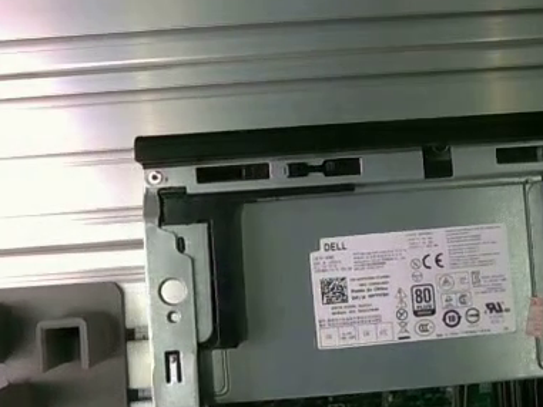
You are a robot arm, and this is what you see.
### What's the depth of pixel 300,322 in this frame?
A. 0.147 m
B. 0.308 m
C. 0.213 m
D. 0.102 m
C

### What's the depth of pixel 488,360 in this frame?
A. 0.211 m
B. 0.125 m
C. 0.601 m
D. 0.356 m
A

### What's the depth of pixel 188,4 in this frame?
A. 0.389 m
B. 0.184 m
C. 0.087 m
A

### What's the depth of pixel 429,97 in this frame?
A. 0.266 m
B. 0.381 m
B

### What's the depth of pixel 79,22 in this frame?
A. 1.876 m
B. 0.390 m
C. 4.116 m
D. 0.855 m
B

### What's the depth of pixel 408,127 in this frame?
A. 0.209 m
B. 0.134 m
A

